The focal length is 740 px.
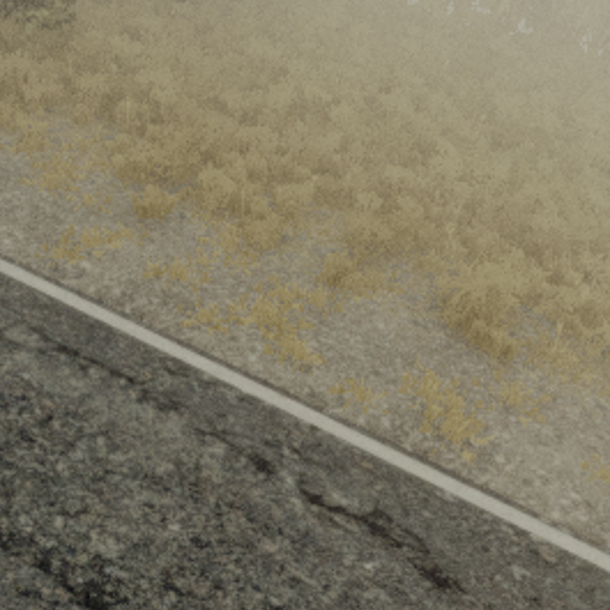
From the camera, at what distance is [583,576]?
17.5 feet

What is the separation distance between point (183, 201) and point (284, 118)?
3528 millimetres

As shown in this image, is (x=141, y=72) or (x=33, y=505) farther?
(x=141, y=72)

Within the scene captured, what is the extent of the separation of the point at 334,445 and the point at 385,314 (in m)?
2.21

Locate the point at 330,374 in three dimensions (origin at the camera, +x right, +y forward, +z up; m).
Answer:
(0.24, 6.89, -0.66)

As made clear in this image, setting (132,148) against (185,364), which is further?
(132,148)

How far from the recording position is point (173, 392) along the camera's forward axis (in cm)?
610

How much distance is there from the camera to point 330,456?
584 cm

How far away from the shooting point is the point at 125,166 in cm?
909

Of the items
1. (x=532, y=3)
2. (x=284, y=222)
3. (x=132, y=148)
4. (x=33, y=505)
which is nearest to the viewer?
(x=33, y=505)

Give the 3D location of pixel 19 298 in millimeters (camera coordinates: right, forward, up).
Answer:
(-2613, 6750, 51)

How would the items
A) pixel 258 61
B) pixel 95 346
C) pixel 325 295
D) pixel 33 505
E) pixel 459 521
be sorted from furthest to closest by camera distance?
pixel 258 61
pixel 325 295
pixel 95 346
pixel 459 521
pixel 33 505

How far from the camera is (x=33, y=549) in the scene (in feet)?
15.3

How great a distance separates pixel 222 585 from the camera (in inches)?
185

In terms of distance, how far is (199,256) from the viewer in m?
7.96

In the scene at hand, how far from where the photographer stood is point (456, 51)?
14.7 m

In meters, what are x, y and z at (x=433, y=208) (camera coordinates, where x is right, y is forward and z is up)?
(1.71, 9.84, 1.26)

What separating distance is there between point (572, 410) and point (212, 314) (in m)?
3.62

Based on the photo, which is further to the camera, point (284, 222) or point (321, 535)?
point (284, 222)

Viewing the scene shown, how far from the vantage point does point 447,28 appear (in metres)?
16.7

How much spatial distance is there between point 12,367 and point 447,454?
371 cm

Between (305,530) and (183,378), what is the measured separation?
1793 millimetres

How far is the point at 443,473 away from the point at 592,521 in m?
1.29
